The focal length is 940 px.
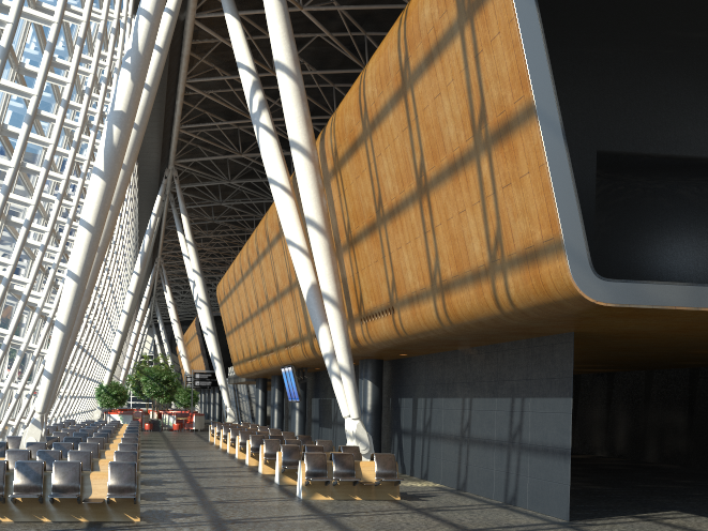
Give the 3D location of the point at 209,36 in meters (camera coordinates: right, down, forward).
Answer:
(-6.05, -9.35, 40.95)

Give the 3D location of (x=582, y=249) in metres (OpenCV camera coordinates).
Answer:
(2.69, -0.16, 11.56)

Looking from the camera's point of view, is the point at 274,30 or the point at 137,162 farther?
the point at 137,162

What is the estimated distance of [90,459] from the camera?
16.3 meters

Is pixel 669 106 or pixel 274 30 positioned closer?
pixel 669 106

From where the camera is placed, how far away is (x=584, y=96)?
1838 centimetres

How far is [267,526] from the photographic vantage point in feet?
43.7

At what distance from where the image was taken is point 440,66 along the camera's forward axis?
14.2 m

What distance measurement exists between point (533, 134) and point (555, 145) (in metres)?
0.29

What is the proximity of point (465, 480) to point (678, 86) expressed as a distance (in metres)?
8.60

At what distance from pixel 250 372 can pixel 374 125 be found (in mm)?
28104

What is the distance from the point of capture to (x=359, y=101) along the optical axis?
1844cm

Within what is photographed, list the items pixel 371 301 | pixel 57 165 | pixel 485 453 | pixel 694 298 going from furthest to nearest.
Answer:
pixel 57 165 > pixel 371 301 > pixel 485 453 > pixel 694 298

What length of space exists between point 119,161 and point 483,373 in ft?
29.3

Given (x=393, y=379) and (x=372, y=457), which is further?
(x=393, y=379)

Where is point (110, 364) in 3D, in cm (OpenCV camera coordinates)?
(-1370, 549, 5240)

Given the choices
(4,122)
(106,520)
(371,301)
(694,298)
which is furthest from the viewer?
(371,301)

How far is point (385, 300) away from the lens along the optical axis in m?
19.3

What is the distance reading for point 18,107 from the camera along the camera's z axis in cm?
1813

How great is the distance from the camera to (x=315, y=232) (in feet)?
70.9

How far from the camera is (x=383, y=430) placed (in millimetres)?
26349

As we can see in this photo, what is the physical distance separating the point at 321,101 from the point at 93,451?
115ft

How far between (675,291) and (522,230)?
2.02 m
